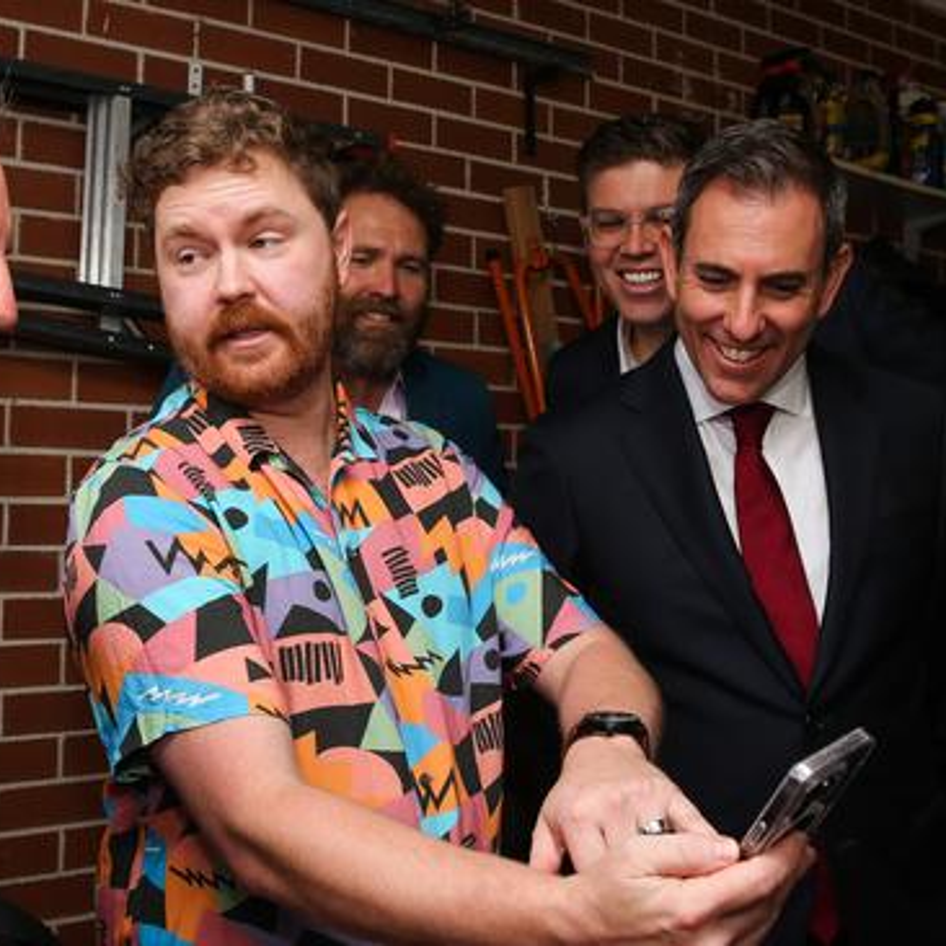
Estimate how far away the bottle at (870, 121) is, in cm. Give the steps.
Opposite edges: (867, 72), (867, 168)
Actual span: about 28.1 cm
Span in the image = 168 - 72 = 96 px
Focal length: about 1310 px
Depth = focal length * actual span / span in the image = 1310 * 28.1 / 96 = 383.4 cm
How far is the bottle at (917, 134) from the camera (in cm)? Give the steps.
Opposite edges: (916, 84), (922, 184)
Actual span: about 30.6 cm
Span in the image = sqrt((922 - 916)^2 + (184 - 84)^2) = 100 px
Depth = focal length * actual span / span in the image = 1310 * 30.6 / 100 = 400.9 cm
